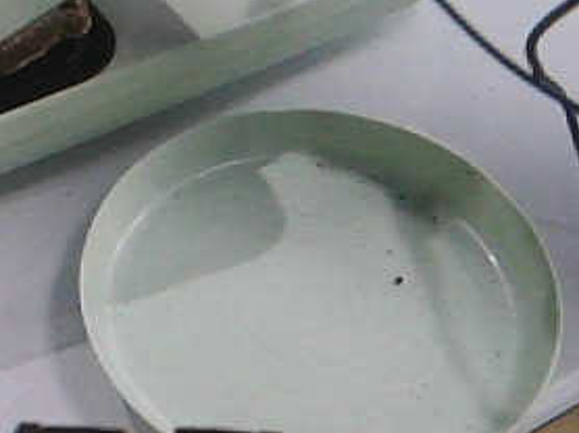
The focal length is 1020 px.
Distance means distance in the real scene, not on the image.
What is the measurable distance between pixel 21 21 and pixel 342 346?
172mm

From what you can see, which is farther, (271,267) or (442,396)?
(271,267)

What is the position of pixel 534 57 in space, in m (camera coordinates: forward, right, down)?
(0.528, 0.118, -0.077)

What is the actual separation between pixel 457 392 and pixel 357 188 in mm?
106

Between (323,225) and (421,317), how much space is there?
5.8 centimetres

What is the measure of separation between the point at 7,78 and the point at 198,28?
85 mm

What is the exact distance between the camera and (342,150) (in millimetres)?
463

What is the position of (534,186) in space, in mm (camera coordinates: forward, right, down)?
(475, 107, -13)

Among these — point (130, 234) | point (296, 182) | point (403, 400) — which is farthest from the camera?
point (296, 182)

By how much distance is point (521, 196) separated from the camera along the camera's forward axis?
0.470 meters

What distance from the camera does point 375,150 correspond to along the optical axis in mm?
460

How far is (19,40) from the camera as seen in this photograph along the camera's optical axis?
1.235 ft

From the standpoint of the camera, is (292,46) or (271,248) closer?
(271,248)

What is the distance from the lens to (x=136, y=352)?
1.266 feet

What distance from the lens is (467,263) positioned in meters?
0.433

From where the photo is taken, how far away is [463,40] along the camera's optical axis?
533 mm

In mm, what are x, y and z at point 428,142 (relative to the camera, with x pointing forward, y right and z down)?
(453, 58, -31)

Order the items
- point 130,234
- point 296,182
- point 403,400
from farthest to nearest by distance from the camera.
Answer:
point 296,182 > point 130,234 > point 403,400

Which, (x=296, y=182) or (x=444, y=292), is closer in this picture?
(x=444, y=292)

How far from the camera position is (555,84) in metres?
0.516

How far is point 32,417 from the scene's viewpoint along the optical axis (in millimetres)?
371

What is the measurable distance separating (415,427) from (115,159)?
0.590ft

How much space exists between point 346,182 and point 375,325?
0.250ft
